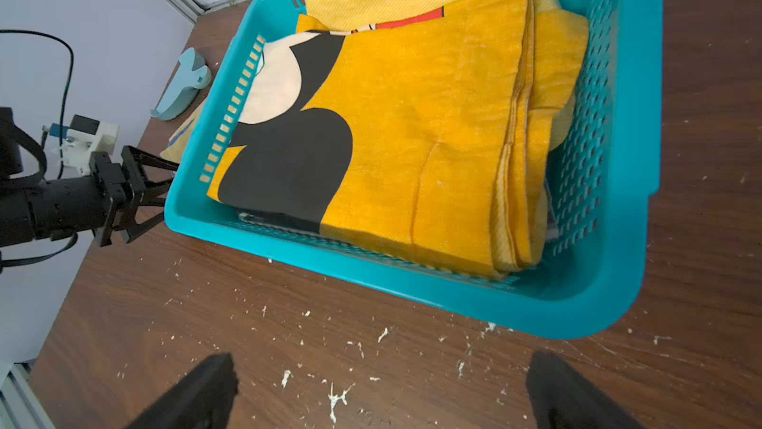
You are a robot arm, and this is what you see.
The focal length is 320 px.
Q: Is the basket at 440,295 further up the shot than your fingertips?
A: Yes.
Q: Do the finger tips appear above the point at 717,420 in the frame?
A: Yes.
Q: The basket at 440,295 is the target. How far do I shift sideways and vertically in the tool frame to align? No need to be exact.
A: Right 4 cm; down 3 cm.
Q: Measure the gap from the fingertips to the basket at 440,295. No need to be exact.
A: Approximately 8 cm.
